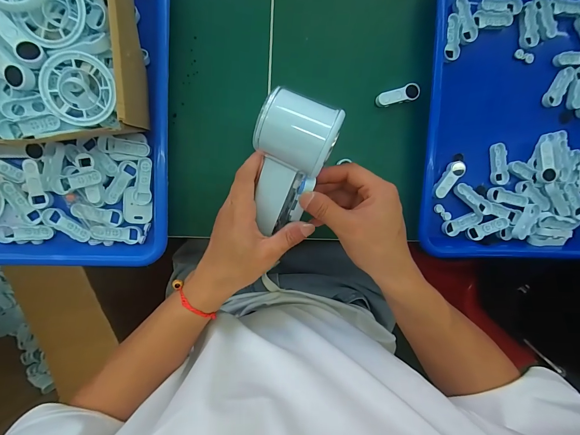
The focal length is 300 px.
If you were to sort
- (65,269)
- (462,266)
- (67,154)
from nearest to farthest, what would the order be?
(67,154) < (65,269) < (462,266)

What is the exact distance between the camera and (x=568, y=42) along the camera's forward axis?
14.05 inches

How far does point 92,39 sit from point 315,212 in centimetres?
23.3

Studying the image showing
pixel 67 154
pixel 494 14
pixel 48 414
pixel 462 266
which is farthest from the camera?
pixel 462 266

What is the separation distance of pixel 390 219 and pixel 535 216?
0.250 metres

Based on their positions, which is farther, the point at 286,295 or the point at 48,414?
the point at 286,295

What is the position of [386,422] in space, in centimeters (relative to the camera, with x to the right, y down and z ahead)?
(6.4, 13.6, 19.7)

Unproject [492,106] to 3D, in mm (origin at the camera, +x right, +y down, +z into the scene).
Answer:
(245, -135, 362)

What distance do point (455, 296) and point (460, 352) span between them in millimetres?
519

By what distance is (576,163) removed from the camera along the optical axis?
368 mm

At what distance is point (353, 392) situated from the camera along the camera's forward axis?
22.3 centimetres

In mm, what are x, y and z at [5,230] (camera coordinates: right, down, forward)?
(-294, 14, 308)

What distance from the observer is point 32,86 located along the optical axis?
0.242m

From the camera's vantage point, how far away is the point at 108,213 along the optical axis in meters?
0.323

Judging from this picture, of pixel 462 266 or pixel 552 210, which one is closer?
pixel 552 210

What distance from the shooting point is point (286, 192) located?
0.263 meters

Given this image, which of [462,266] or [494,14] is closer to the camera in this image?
[494,14]

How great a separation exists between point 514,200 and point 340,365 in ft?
1.007

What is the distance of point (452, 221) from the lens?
368 mm

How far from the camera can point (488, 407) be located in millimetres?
263

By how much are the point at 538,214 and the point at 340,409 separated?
0.343m

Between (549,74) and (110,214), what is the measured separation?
1.776ft

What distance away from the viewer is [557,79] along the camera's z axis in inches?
14.30
